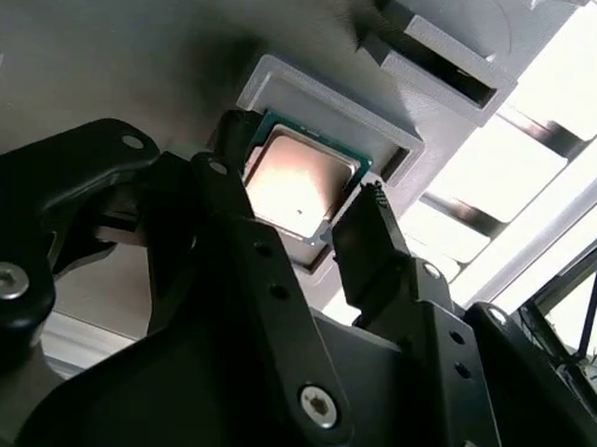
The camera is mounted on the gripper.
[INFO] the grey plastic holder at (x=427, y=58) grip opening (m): 0.014
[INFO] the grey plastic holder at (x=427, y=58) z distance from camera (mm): 131
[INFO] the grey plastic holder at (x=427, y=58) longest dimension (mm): 34
